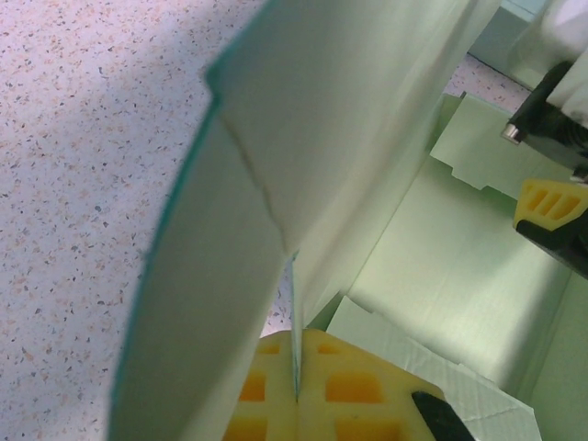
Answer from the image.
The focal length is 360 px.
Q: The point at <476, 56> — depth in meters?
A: It's 0.242m away.
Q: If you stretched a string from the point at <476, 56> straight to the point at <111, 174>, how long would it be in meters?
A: Around 0.255m.
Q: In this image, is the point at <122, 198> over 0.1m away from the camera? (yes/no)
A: yes
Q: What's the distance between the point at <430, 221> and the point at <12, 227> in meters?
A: The distance is about 0.252m.
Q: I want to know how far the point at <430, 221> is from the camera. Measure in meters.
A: I'd say 0.210m.
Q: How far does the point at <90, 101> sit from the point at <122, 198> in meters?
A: About 0.078m apart.
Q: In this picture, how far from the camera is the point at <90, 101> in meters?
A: That's 0.241m.
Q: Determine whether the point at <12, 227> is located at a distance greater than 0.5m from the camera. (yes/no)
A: no
